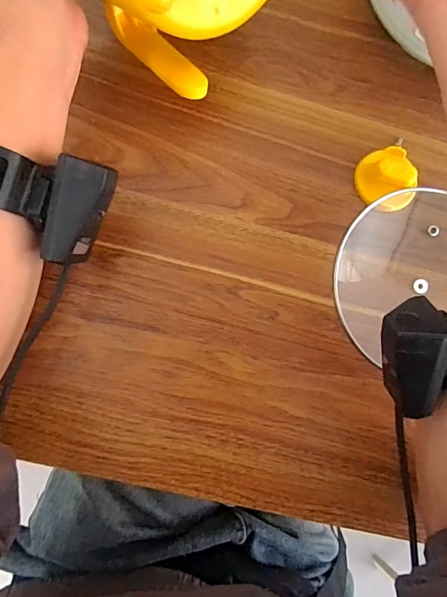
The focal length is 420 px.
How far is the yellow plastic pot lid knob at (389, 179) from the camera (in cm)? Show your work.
Edges: (372, 151), (401, 208)
Actual size ≈ 5.5 cm
Apparent size = √((401 − 372)² + (208 − 151)²) = 64 px
Depth = focal length × actual size / apparent size = 420 × 5.5 / 64 = 36.1 cm
